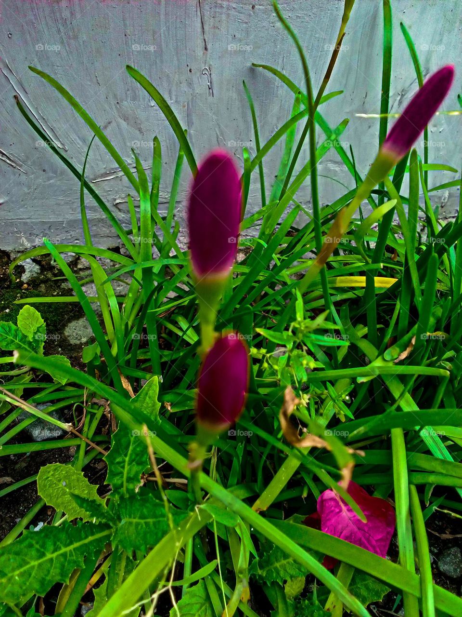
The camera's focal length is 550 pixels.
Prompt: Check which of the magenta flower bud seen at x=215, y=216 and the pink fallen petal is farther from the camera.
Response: pink fallen petal

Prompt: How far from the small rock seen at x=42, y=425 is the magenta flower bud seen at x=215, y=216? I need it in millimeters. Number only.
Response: 225

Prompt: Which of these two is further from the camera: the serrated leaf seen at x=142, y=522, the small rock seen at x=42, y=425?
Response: small rock

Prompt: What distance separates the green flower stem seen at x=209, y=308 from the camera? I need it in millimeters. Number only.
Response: 145

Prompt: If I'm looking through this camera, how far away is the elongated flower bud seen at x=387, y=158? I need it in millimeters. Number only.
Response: 156

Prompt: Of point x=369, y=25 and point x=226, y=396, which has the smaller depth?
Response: point x=226, y=396

